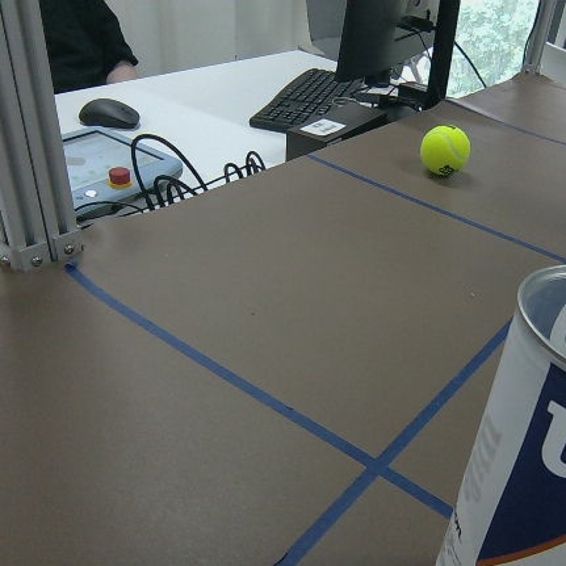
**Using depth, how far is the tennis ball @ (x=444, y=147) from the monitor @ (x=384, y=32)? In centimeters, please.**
43.5 centimeters

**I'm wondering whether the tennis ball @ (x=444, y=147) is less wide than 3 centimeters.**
No

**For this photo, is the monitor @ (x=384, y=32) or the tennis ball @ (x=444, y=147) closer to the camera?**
The tennis ball

